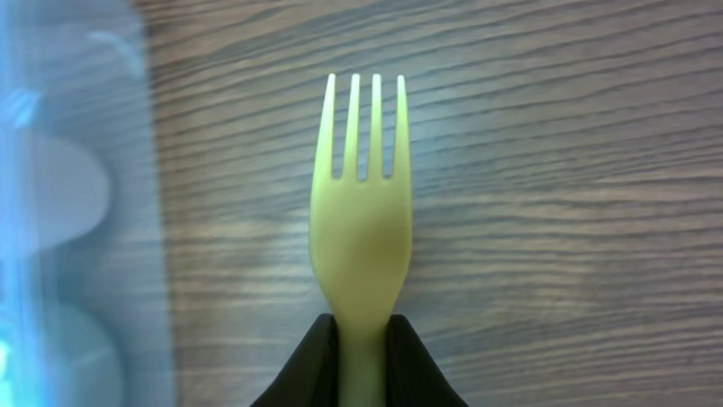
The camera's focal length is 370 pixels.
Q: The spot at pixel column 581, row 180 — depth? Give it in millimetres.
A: ~199 millimetres
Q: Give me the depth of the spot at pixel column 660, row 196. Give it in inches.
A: ~7.7 inches
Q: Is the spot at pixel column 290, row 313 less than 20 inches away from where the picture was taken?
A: yes
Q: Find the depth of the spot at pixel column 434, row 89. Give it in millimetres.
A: ~205 millimetres
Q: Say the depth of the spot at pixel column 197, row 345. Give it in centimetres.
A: ~21.1 centimetres
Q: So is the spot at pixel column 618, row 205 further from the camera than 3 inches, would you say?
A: yes
